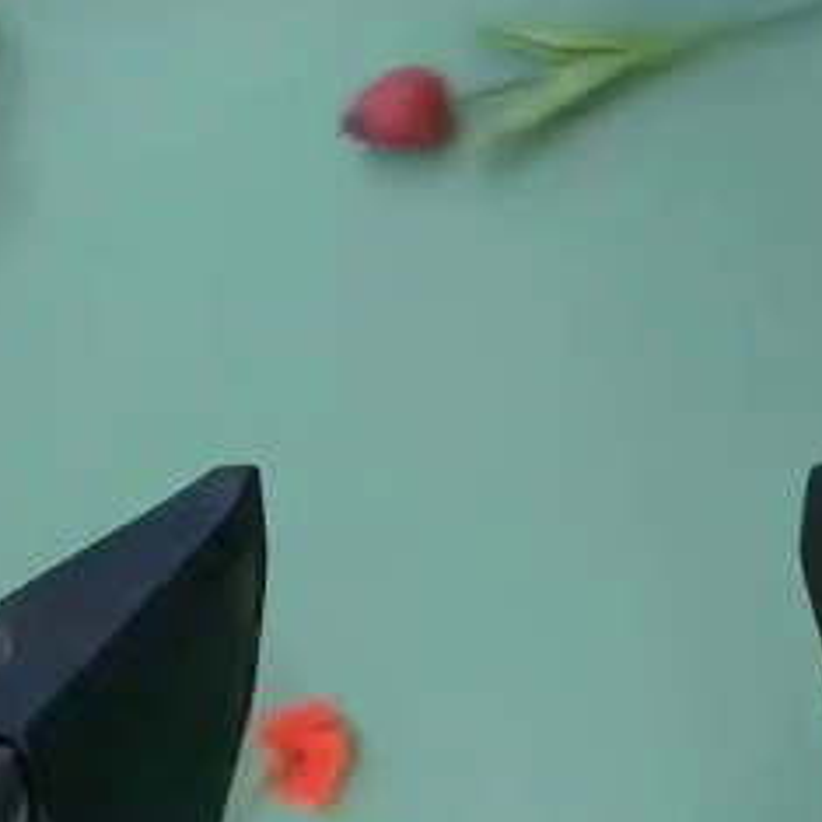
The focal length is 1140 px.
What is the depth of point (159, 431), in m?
0.490
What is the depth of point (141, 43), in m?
0.580
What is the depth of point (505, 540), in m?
0.432
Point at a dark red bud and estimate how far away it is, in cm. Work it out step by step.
Position in the image: (400, 113)
Edges: (348, 110), (452, 110)
Size in pixels = 452 - 348 = 104 px
Real size ≈ 4.6 cm
Distance from the camera = focal length × real size / size in pixels = 1140 × 4.6 / 104 = 50.4 cm
